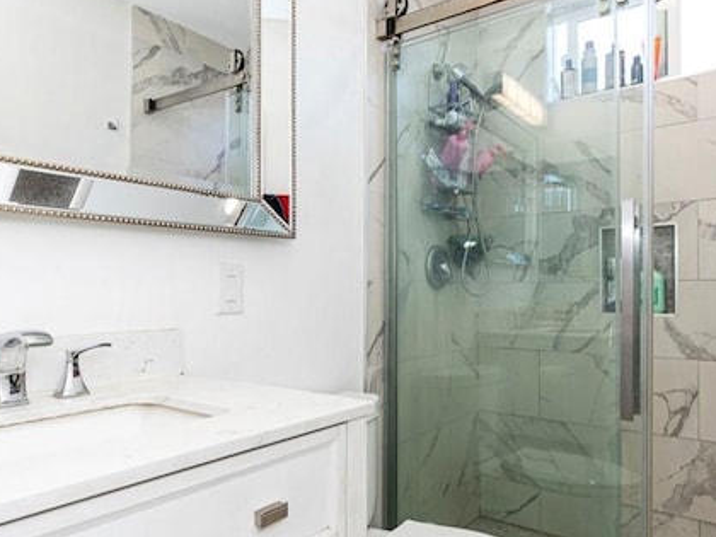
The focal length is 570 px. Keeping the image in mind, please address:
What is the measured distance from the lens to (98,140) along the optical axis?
3.88ft

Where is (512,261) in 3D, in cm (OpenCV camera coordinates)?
(52, -2, 192)

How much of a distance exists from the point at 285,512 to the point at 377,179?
1.42 metres

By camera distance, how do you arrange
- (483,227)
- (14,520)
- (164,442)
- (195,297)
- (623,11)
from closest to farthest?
1. (14,520)
2. (164,442)
3. (195,297)
4. (623,11)
5. (483,227)

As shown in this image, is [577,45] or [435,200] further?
[435,200]

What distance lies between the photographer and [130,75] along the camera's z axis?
1.25 m

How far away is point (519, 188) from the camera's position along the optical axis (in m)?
1.89

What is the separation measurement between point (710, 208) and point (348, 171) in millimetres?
1404

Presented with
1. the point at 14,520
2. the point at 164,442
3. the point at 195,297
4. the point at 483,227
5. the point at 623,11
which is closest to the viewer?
the point at 14,520

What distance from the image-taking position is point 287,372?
63.9 inches

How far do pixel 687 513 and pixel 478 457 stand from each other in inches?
35.1

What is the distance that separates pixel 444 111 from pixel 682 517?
5.97 feet

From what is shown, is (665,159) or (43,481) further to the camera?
(665,159)

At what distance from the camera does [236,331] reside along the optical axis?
4.76ft

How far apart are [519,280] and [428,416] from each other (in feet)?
2.06

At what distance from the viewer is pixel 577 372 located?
68.6 inches

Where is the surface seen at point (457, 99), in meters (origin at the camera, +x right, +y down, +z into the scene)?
(0.36, -0.61, 2.08)

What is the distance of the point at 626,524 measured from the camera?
5.26 ft

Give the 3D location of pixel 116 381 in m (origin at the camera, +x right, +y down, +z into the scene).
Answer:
(-0.49, 0.23, 1.16)

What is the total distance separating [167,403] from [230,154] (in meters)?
0.67

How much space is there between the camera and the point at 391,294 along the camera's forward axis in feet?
6.91

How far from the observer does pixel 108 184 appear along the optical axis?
3.85 ft

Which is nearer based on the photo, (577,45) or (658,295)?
(577,45)
